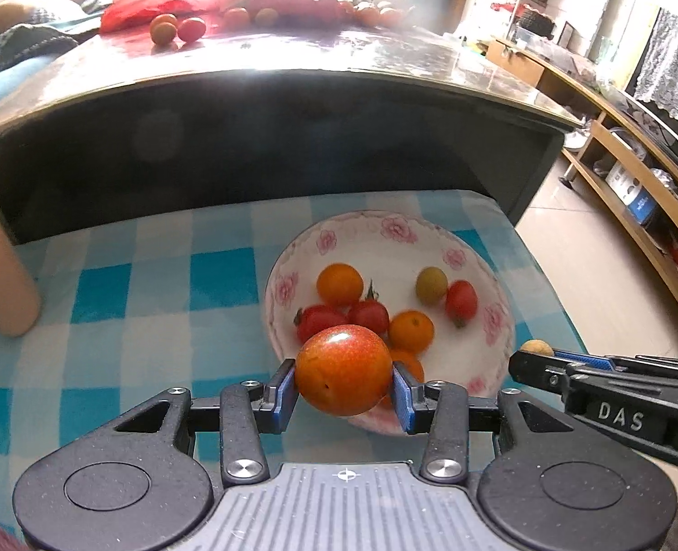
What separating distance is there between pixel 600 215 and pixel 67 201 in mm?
1524

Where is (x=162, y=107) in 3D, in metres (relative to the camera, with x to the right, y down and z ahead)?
(-0.132, -0.127, 0.206)

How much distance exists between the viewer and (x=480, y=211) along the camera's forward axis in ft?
1.18

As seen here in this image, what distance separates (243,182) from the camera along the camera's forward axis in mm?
293

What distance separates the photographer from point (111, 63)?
0.22 metres

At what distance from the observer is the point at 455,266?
28.0cm

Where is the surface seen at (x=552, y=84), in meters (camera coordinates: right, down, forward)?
(0.971, -0.898, 1.148)

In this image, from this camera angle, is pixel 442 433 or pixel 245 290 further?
pixel 245 290

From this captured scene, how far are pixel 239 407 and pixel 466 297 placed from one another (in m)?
0.20

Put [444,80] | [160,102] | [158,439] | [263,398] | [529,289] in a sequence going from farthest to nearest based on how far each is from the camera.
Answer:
[529,289], [444,80], [160,102], [263,398], [158,439]

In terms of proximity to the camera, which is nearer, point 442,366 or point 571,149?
point 442,366

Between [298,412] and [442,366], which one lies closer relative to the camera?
[298,412]

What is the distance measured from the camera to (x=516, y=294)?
0.970 feet

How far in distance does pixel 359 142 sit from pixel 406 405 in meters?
0.25

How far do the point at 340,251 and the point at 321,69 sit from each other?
147 millimetres

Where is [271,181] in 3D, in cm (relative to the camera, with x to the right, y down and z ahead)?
(-6.2, -8.7, 30.0)

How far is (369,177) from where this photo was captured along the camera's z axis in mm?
325

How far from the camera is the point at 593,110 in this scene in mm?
1037

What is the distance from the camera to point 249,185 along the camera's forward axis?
0.30m

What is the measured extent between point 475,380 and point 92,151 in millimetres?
349

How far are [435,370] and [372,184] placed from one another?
19.1 cm

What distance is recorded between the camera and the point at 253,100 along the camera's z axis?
0.743ft

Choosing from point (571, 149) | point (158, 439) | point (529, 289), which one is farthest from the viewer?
point (571, 149)
